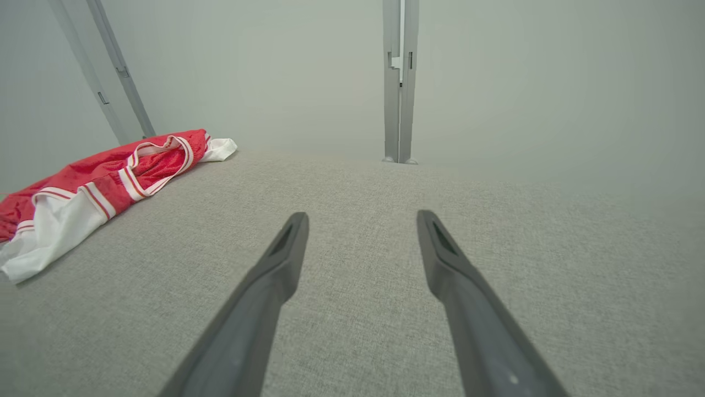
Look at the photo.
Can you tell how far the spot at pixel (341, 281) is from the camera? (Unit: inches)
9.0

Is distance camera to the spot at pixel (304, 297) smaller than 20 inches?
yes

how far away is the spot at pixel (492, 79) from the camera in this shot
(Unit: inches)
22.1

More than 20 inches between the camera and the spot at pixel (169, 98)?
yes

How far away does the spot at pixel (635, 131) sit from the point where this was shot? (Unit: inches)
20.1

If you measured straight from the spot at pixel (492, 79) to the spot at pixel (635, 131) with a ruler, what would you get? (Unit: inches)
11.7

